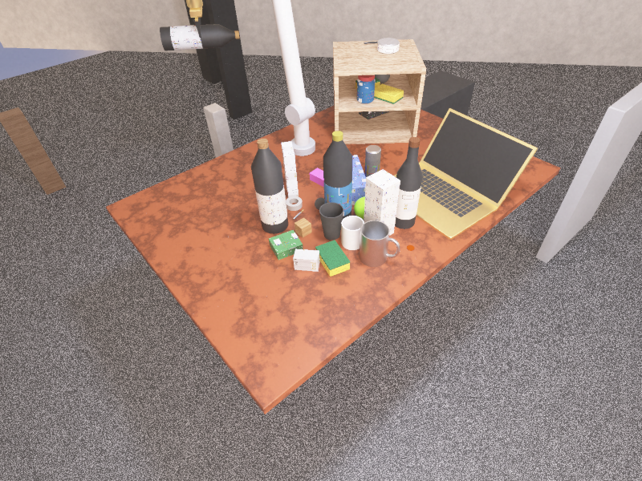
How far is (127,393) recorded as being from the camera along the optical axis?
1.691m

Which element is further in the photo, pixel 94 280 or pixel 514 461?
pixel 94 280

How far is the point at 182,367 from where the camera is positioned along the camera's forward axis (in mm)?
1765

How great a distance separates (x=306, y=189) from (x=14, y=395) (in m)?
1.499

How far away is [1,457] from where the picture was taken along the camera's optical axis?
1.527 m

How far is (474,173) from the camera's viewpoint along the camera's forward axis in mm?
1405

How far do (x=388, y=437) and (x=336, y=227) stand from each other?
0.856 m

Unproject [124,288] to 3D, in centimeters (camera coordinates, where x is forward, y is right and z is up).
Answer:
(209.8, -101.0, -24.6)

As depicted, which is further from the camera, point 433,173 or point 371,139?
point 371,139

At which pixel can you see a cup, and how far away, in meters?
(331, 223), 1.220 meters

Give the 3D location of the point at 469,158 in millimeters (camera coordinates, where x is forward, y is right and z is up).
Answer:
(1420, 516, 287)

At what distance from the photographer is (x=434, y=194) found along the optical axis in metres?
1.408

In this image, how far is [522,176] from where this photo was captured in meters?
1.484

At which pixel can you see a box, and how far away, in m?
(285,244), 1.231 m

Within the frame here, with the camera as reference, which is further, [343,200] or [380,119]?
[380,119]

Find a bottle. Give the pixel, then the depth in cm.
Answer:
[408,187], 119.1 cm

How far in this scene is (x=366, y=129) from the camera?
1.735 metres

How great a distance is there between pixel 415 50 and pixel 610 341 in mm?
1498

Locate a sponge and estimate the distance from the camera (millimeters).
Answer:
(388, 94), 1577 millimeters

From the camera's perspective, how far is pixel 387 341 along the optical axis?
182.3cm

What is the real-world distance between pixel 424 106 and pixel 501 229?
0.850 meters
